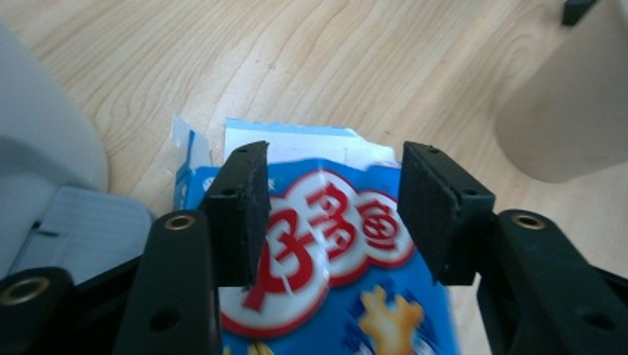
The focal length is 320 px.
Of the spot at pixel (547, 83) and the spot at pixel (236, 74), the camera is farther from the spot at pixel (236, 74).
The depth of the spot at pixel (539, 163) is sixteen centimetres.
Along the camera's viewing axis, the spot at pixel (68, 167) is eleven centimetres out.
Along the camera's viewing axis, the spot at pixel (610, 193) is seventeen centimetres out.
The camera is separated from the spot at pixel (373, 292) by ten centimetres.
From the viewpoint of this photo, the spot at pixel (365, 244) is eleven centimetres away.
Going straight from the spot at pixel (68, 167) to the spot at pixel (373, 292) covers eleven centimetres.
